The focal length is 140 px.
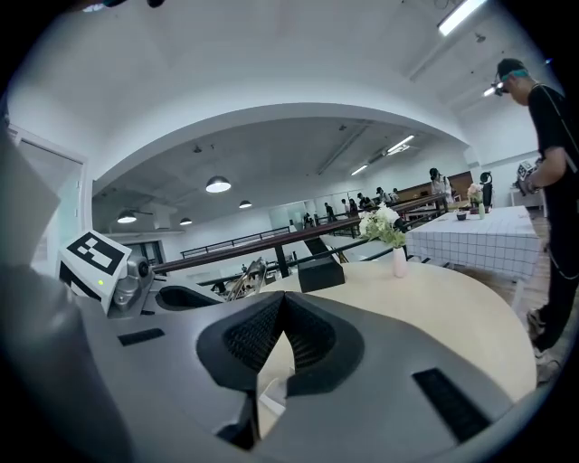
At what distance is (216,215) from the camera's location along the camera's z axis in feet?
16.43

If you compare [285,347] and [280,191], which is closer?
[285,347]

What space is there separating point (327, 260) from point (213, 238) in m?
5.45

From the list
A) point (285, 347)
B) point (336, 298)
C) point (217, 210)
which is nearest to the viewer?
point (285, 347)

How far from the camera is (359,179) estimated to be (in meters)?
5.32

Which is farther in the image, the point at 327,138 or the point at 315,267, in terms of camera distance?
the point at 327,138

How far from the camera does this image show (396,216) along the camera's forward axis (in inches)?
17.73

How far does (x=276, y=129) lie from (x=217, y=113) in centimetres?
237.7

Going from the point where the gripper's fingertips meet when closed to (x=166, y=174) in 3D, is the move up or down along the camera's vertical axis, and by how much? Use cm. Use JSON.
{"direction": "up", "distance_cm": 154.6}

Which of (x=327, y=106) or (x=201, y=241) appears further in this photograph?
(x=201, y=241)

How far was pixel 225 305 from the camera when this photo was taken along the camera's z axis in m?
0.07

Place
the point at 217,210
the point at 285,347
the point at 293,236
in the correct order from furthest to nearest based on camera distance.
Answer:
the point at 217,210 > the point at 293,236 > the point at 285,347

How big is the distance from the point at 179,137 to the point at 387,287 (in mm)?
1783

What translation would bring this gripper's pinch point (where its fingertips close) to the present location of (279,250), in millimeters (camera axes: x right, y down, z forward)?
(-57, 114, 907)

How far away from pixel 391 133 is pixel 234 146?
15.254 ft

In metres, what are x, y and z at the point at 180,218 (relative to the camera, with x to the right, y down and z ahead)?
(-4.398, -0.385, 4.780)

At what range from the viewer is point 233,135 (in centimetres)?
261.0

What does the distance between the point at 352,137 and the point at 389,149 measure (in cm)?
151.4

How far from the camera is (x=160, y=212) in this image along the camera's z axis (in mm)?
3694

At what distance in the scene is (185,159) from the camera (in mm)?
2756

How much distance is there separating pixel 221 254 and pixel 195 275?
573.5 cm

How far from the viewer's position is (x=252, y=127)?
8.402ft

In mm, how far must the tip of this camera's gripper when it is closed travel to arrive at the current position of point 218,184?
2713

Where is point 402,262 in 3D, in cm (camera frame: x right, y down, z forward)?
(45.4, 13.9, 44.1)

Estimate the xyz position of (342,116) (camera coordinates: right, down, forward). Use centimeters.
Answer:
(59.9, -122.3, 119.3)

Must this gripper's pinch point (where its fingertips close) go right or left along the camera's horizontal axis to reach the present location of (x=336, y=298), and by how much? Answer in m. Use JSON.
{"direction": "right", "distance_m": 0.191}

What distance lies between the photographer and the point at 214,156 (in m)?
3.13
